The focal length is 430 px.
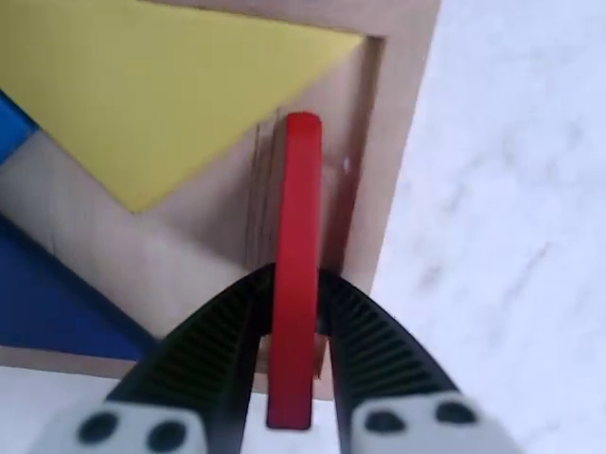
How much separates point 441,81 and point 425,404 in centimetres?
7.0

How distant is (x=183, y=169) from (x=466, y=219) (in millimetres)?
75

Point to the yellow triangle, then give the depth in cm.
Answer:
[181, 90], 9.8 cm

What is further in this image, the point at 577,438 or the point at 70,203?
the point at 577,438

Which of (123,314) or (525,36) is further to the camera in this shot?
(123,314)

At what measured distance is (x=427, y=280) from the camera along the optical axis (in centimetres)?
12.5

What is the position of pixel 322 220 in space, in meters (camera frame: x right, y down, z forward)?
(0.002, -0.002, 0.116)

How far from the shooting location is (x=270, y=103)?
99mm

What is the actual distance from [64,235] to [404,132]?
0.325ft

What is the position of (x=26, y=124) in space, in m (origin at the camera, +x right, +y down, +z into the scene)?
(-0.069, -0.025, 0.104)

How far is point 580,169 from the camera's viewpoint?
10.8 cm

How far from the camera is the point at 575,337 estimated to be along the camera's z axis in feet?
0.435

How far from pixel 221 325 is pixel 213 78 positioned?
58 mm

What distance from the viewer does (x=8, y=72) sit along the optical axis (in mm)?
98

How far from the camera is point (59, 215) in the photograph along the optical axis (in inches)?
4.75

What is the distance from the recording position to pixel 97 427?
2.92 inches

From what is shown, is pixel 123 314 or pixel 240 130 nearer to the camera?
pixel 240 130

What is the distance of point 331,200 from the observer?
113 millimetres
